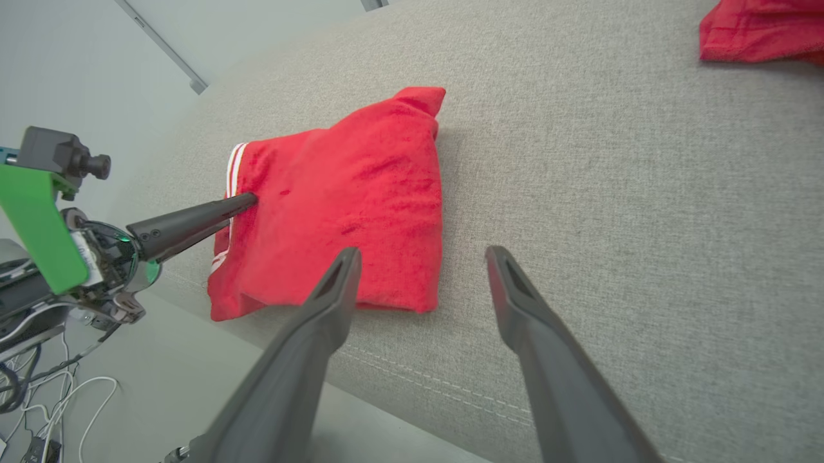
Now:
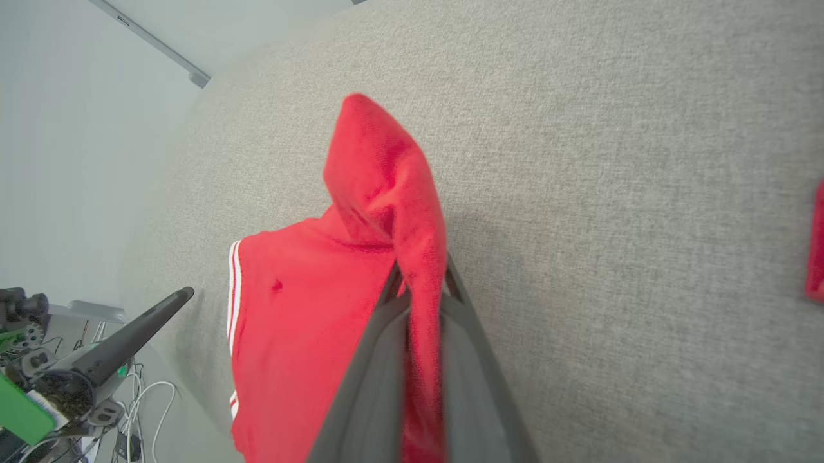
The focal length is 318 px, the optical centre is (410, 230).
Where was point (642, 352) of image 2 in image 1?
[641, 102]
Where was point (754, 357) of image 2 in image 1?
[704, 88]
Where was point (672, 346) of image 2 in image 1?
[658, 95]
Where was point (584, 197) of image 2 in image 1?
[595, 45]
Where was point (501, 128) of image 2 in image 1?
[536, 29]
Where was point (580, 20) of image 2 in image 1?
out of view
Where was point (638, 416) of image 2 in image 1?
[644, 135]
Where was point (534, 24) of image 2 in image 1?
out of view
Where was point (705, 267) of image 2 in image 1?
[669, 57]
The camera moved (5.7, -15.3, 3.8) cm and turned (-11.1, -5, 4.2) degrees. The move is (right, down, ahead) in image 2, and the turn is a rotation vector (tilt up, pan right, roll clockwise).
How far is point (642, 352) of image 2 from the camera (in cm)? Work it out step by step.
Match in image 1: (641, 102)
Lens distortion: small
Without the rotation = (641, 102) rotated by (11.1, 5, -4.2) degrees = (703, -13)
Disparity in y = -13 - 352 = -365 px
Pixels from centre = -13 - 230 = -243 px
Depth = (focal length · move down - pixels from centre · move ahead) / disparity = (318 · (-15.3) - (-243) · 3.8) / (-365) = (-4865.4 - (-923.4)) / (-365) = -3942 / (-365) = 10.8 cm
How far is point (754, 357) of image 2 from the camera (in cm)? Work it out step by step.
Match in image 1: (704, 88)
Lens distortion: too large to triangulate
Depth ≈ 9.0 cm
